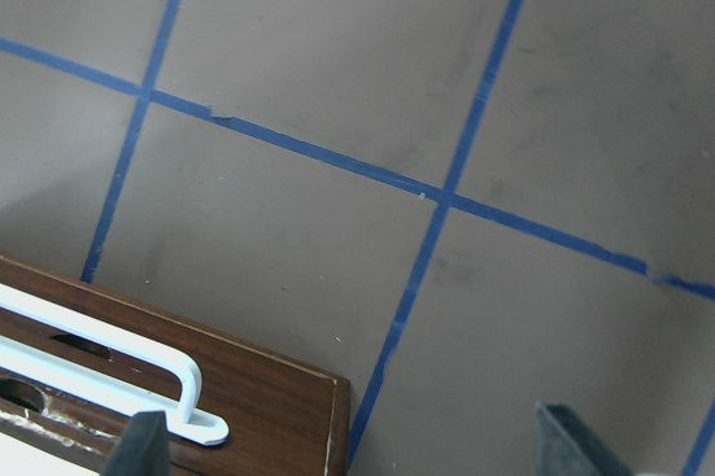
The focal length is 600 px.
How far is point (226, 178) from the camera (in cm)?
46.5
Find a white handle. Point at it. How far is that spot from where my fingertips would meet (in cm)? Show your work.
Where the fingertips would meet: pixel (347, 418), depth ≈ 16.0 cm
White handle: pixel (191, 423), depth ≈ 31.2 cm
Forward = object depth - fingertip depth = 31.2 - 16.0 = 15.2 cm
Right of the fingertips ≈ -6.9 cm
Down from the fingertips ≈ 5.7 cm
Straight-line distance = sqrt(forward^2 + right^2 + down^2) = sqrt(15.2^2 + (-6.9)^2 + 5.7^2) = 17.6 cm
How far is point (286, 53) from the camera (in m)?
0.454
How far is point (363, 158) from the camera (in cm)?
45.2
